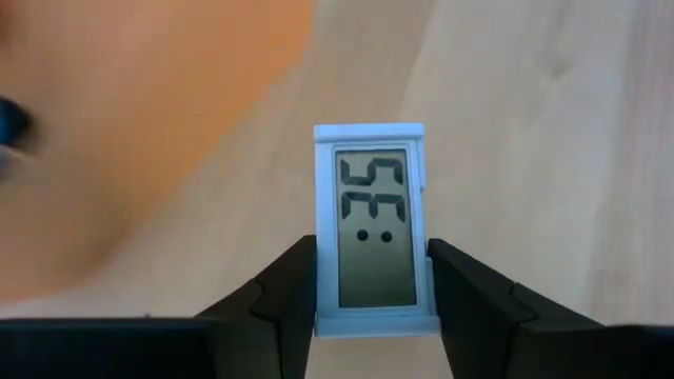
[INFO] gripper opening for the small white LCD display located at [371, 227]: 0.032 meters
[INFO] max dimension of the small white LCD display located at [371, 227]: 0.063 meters
